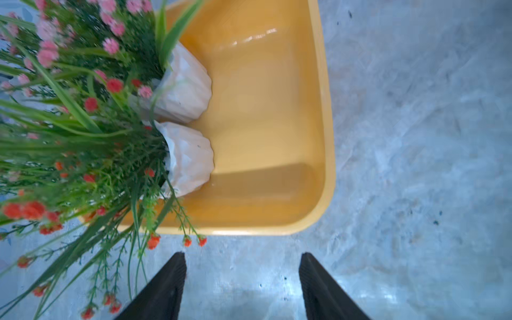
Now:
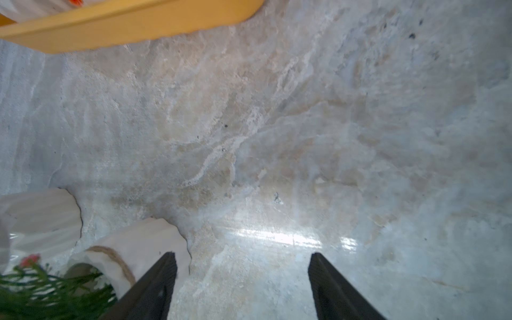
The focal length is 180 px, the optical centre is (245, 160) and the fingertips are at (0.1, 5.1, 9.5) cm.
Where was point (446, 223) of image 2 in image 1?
out of view
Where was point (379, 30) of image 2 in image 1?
[407, 215]
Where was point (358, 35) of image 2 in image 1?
[389, 216]
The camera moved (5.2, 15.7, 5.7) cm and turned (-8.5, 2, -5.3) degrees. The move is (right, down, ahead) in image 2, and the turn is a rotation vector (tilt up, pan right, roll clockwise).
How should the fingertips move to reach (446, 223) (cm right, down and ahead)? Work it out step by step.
Same point in image 1: out of view, so can't triangulate
Depth ~ 16.1 cm
Right of the camera ~ 18.1 cm
Down from the camera ~ 5.3 cm
From the fingertips = (right, down, depth) - fingertips = (18.1, 5.3, 16.1) - (0.1, 5.1, 9.5) = (18.0, 0.2, 6.6) cm
Between the fingers? no
